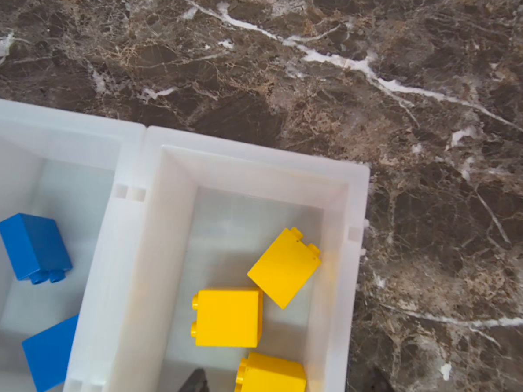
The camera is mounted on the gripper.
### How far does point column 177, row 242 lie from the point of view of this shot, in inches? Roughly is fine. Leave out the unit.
8

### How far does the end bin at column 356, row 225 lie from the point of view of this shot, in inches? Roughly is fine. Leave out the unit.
6

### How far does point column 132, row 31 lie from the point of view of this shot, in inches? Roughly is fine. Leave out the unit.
11

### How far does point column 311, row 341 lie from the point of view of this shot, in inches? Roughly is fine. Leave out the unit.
8

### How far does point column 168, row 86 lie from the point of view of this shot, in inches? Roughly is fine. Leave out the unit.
10

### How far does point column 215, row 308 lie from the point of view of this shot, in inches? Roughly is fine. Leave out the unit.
7

